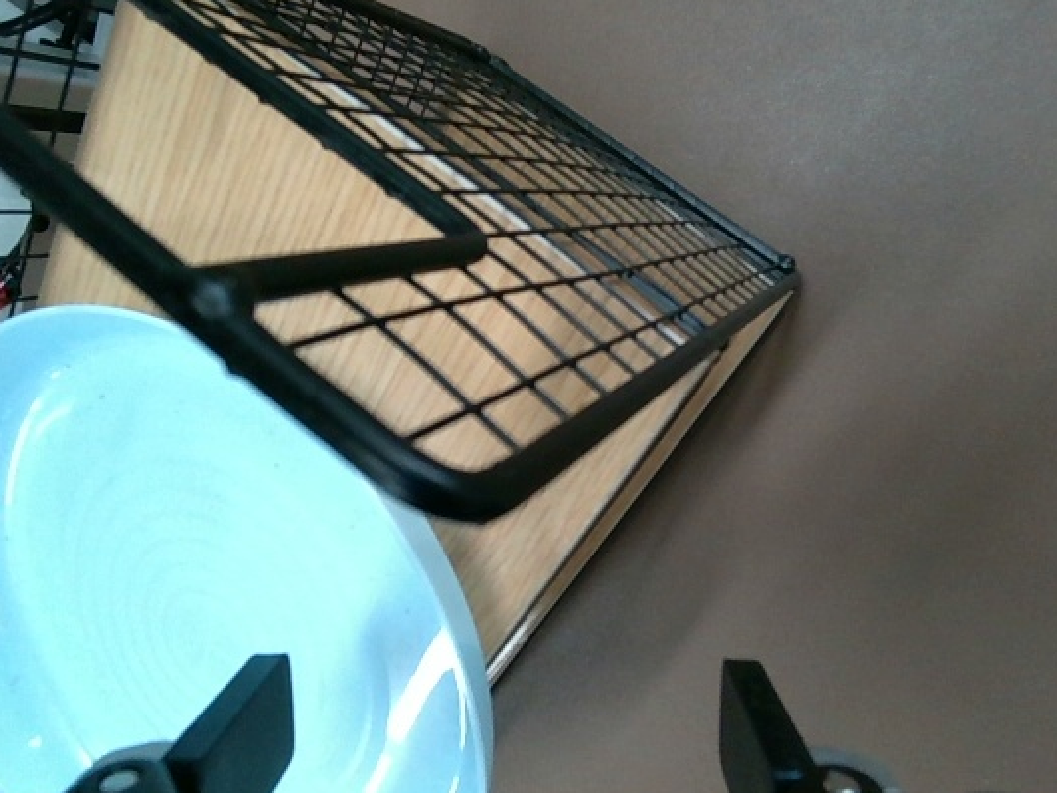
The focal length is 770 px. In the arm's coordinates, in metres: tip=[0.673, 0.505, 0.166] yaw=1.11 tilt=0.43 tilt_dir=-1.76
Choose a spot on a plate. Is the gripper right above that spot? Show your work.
Plate: pixel (138, 527)
Where the gripper would land: (514, 680)
Gap right in the picture ≈ -0.111 m
Gap up in the picture ≈ 0.019 m
Picture right, in the arm's axes = (cos(yaw), sin(yaw)) = (cos(1.11), sin(1.11)) = (0.445, 0.896)
Picture up, in the arm's axes = (-sin(yaw), cos(yaw)) = (-0.896, 0.445)
Move = gap right · picture right + gap up · picture up = -0.111 · (0.445, 0.896) + 0.019 · (-0.896, 0.445) = (-0.066, -0.091) m
Target = tip + move = (0.673, 0.505) + (-0.066, -0.091) = (0.607, 0.414) m
Distance to move = √((-0.066)² + (-0.091)²) = 0.112 m
Lined up (within 0.02 m)? 0.112 ≥ 0.02, so no
